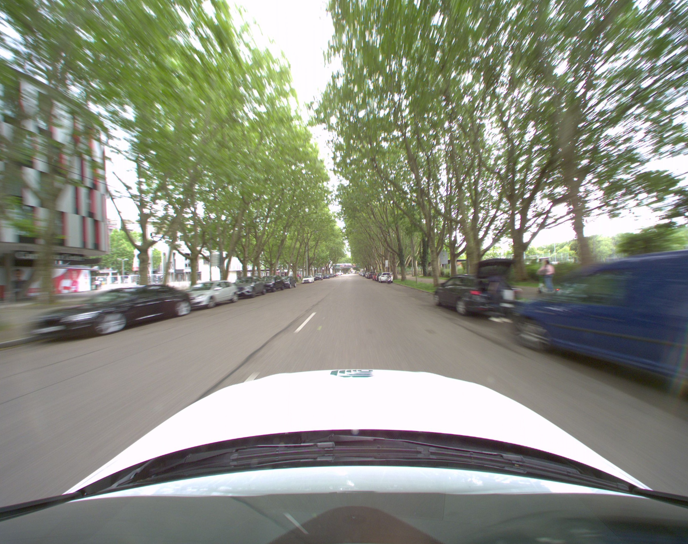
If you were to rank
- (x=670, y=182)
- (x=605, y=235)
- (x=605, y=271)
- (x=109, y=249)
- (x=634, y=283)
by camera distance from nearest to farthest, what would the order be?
(x=634, y=283) → (x=605, y=271) → (x=670, y=182) → (x=109, y=249) → (x=605, y=235)

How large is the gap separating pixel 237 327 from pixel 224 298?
27.5 feet

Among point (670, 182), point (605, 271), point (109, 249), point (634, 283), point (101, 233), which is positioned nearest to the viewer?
point (634, 283)

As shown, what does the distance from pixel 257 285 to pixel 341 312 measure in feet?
40.6

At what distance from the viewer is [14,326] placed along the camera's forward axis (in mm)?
8686

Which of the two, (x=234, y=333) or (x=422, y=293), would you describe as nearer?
(x=234, y=333)

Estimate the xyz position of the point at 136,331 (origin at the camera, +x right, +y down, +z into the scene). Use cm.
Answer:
(-636, 180, 809)

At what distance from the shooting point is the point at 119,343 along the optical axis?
6.59 metres

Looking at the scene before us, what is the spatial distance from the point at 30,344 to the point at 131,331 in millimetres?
2198

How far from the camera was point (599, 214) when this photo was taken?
73.0ft

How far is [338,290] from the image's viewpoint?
21940mm

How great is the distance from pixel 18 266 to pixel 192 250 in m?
18.4

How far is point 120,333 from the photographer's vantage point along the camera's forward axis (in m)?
7.94

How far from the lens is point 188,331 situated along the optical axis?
7437mm

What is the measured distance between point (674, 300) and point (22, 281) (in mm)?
47397

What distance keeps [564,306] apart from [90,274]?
2367 inches

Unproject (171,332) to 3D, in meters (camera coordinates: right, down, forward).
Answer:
(-4.88, 1.70, 7.48)

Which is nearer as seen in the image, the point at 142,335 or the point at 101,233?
the point at 142,335

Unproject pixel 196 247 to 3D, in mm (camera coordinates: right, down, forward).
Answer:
(-17203, -2877, 30792)

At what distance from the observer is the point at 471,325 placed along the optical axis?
729cm

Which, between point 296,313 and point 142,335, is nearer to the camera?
point 142,335

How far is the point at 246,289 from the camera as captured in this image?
18798mm

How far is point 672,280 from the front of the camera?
3106mm
